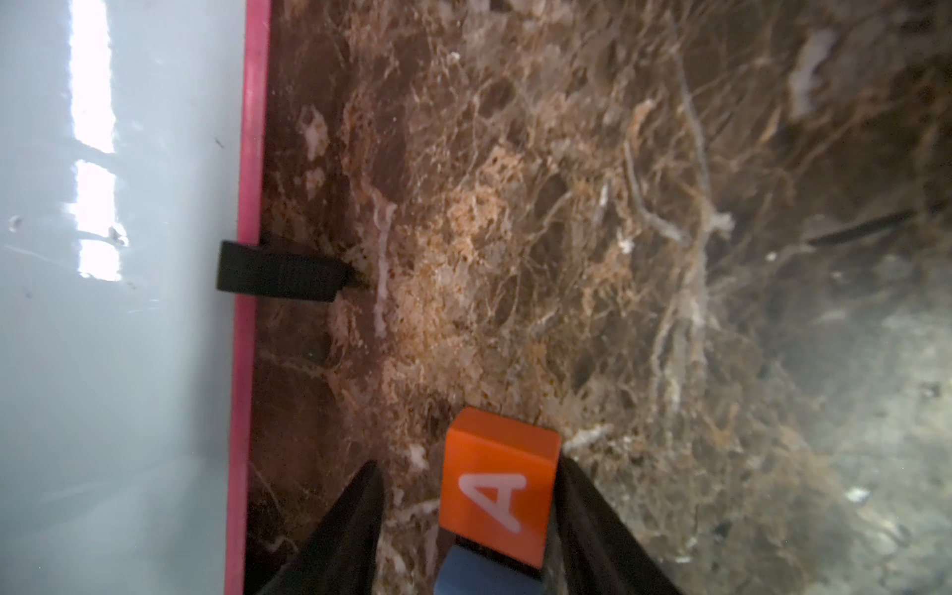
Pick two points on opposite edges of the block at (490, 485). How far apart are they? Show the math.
Real size ≈ 3.0 cm
Edges: (442, 478), (552, 495)
Size in pixels = sqrt((552 - 442)^2 + (495 - 478)^2) = 111 px
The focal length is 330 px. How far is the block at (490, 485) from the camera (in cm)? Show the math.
Distance = focal length * real size / size in pixels = 330 * 3.0 / 111 = 8.9 cm
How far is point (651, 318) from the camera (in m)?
0.08
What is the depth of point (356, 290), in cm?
11.7
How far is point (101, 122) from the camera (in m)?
0.08
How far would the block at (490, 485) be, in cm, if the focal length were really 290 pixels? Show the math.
Distance = focal length * real size / size in pixels = 290 * 3.0 / 111 = 7.8 cm
